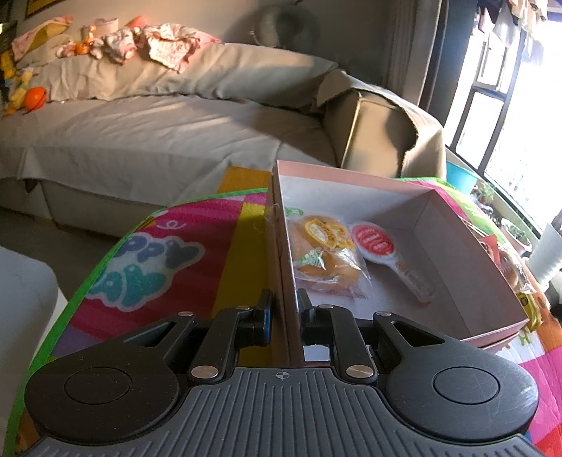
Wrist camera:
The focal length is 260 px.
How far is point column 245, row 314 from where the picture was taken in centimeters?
9.5
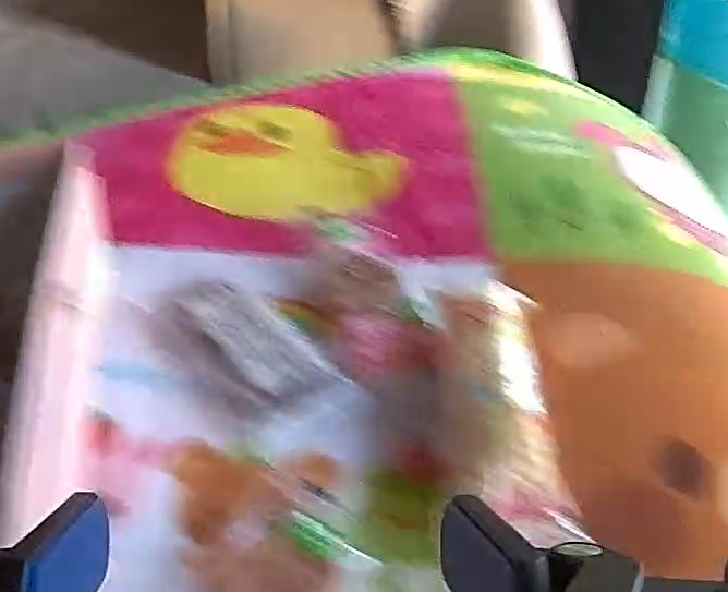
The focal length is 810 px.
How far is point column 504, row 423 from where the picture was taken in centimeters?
26.3
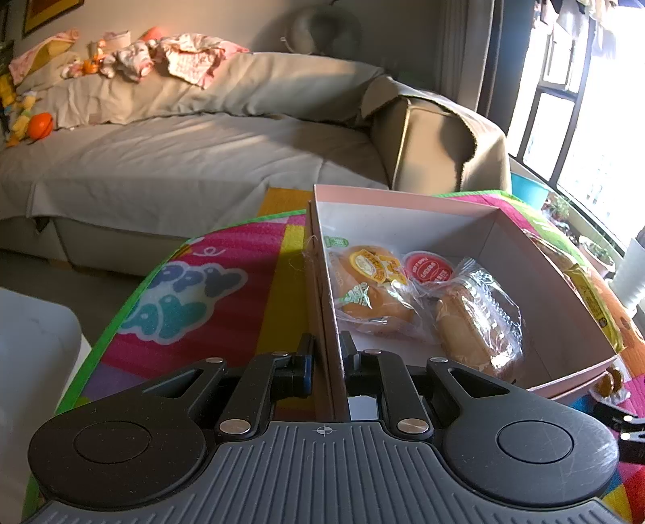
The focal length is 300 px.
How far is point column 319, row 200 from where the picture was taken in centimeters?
23.4
